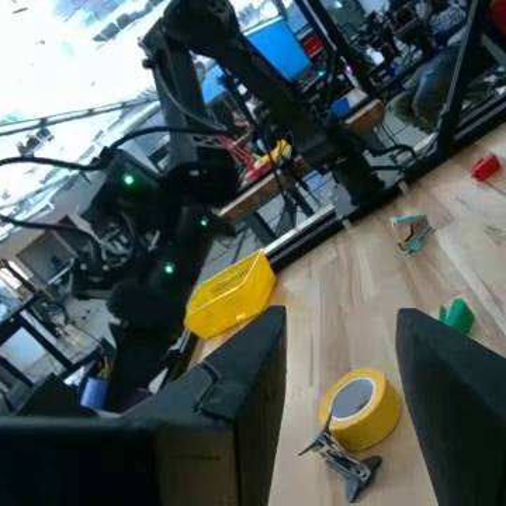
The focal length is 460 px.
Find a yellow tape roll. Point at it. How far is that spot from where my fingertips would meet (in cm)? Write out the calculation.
Where the fingertips would meet: pixel (349, 337), depth ≈ 11.0 cm
Yellow tape roll: pixel (361, 399), depth ≈ 35.0 cm
Forward = object depth - fingertip depth = 35.0 - 11.0 = 24.0 cm
Right of the fingertips ≈ 3.2 cm
Down from the fingertips ≈ 9.0 cm
Total distance = sqrt(forward^2 + right^2 + down^2) = sqrt(24.0^2 + 3.2^2 + 9.0^2) = 25.8 cm
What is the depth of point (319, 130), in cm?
67.2
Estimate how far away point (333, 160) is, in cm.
71.0
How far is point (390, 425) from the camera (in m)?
0.336
